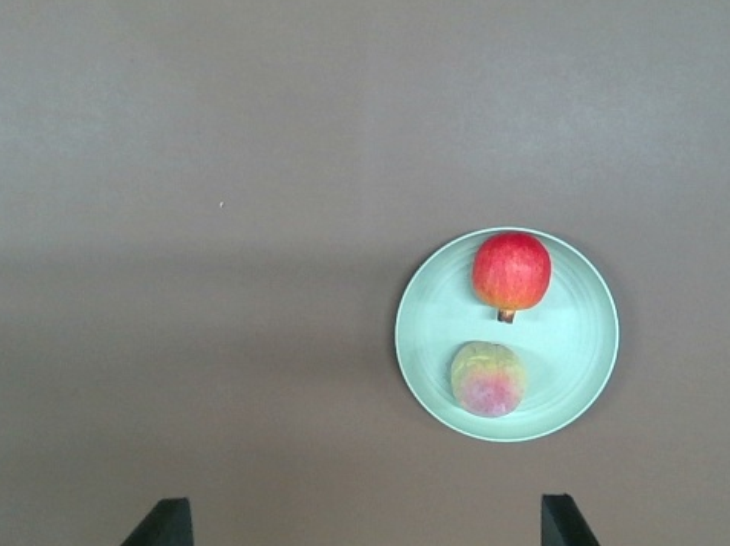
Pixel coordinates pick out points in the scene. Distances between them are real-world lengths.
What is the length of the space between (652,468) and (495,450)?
0.558 feet

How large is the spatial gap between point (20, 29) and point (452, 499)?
2.264ft

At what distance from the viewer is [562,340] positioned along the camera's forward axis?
602 millimetres

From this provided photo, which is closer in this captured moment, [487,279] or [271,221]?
[487,279]

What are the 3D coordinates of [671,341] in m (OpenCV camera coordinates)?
(0.316, 0.071, 0.587)

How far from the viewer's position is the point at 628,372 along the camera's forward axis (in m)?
0.599

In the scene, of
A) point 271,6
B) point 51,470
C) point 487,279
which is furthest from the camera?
point 51,470

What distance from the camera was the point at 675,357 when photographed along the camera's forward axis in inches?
23.16

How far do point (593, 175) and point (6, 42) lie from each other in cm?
62.9

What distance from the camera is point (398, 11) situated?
0.585 metres

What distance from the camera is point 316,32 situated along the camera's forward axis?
0.602 m

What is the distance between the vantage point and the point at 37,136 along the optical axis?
67.1 centimetres

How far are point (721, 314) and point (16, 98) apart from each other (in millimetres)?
778

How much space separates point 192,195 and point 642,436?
21.55 inches

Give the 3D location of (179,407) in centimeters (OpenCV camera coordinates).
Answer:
(-21.3, 15.6, 69.6)

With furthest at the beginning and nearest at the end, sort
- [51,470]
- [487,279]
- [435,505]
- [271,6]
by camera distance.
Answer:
[51,470] > [435,505] > [271,6] > [487,279]

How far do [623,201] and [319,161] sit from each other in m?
0.311

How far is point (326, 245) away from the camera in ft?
2.084

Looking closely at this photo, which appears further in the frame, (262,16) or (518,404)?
(262,16)

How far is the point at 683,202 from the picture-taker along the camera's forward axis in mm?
564

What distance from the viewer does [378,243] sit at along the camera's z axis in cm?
62.5

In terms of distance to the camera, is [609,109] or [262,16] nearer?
[609,109]

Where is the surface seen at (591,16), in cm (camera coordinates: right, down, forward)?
(21.6, -24.5, 55.4)
